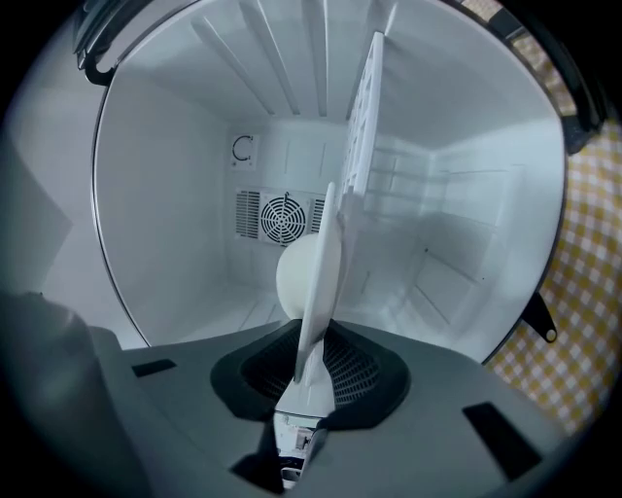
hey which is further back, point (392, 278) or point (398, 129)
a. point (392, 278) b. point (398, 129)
a.

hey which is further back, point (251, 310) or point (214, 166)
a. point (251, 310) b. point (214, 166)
a.

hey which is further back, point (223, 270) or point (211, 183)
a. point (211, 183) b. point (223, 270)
b.

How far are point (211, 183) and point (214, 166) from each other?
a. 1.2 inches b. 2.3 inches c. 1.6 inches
a.

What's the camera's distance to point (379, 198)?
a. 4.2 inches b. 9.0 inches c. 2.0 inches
b.

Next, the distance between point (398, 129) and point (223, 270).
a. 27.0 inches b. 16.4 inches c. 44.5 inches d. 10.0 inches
b.

